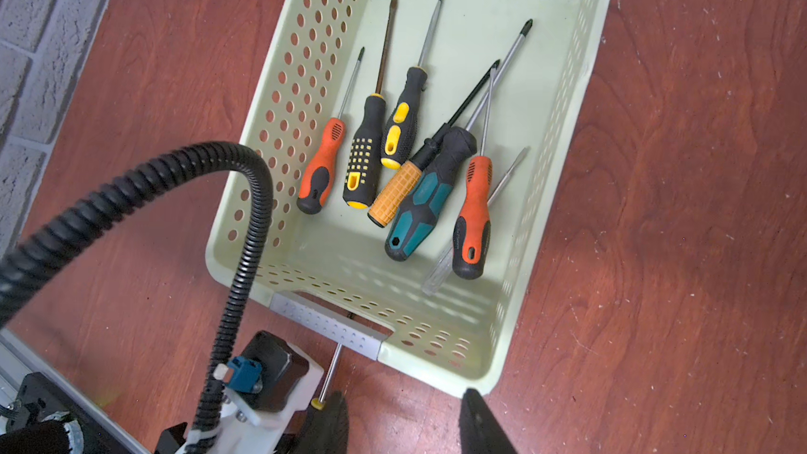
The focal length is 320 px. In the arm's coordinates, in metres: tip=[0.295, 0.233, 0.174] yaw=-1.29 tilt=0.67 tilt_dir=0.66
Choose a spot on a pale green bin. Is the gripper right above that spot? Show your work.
Pale green bin: pixel (448, 342)
Going straight down, the gripper lands at: (461, 329)
Gap right in the image ≈ -0.006 m
Gap up in the image ≈ -0.004 m
Image right, in the arm's axes = (cos(yaw), sin(yaw)) = (cos(-1.29), sin(-1.29)) = (0.277, -0.961)
Image up, in the arm's axes = (-sin(yaw), cos(yaw)) = (0.961, 0.277)
Move = gap right × image right + gap up × image up = -0.006 × (0.277, -0.961) + (-0.004) × (0.961, 0.277) = (-0.006, 0.005) m
Target = tip + move = (0.295, 0.233) + (-0.006, 0.005) = (0.289, 0.238) m
Distance to move = √((-0.006)² + 0.005²) = 0.008 m
Lined up (within 0.02 m)? 0.008 < 0.02, so yes
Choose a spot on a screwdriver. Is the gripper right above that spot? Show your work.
Screwdriver: pixel (363, 172)
Going straight down, the gripper lands at: (461, 329)
Gap right in the image ≈ -0.079 m
Gap up in the image ≈ 0.117 m
Image right, in the arm's axes = (cos(yaw), sin(yaw)) = (cos(-1.29), sin(-1.29)) = (0.277, -0.961)
Image up, in the arm's axes = (-sin(yaw), cos(yaw)) = (0.961, 0.277)
Move = gap right × image right + gap up × image up = -0.079 × (0.277, -0.961) + 0.117 × (0.961, 0.277) = (0.091, 0.108) m
Target = tip + move = (0.295, 0.233) + (0.091, 0.108) = (0.386, 0.341) m
Distance to move = √(0.091² + 0.108²) = 0.141 m
Lined up (within 0.02 m)? 0.141 ≥ 0.02, so no
